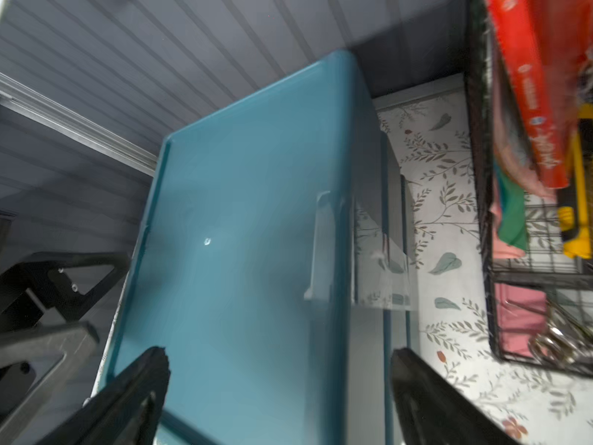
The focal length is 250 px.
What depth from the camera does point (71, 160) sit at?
0.580 m

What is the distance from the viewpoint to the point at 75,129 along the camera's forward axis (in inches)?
22.04

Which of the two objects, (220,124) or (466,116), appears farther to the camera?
(466,116)

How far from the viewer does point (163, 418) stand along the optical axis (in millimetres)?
141

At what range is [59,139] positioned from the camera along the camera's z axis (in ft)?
1.822

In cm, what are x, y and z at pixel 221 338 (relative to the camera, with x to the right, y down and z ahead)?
(-4.2, 6.0, 13.7)

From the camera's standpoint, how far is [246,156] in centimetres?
17.1

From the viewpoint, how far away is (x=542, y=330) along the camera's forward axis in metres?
0.216

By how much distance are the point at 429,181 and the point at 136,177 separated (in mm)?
751

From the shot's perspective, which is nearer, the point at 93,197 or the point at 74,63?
the point at 74,63

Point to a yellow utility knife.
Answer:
(587, 180)

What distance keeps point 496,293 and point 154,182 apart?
1.052ft

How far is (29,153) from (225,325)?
692 millimetres

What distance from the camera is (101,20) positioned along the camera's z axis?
341 millimetres

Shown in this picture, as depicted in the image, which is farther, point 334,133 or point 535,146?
point 535,146

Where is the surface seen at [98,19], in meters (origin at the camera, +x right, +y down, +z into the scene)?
(-0.286, -0.272, 0.339)

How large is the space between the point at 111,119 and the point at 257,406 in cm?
68.4

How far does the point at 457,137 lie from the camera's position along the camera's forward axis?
0.312m
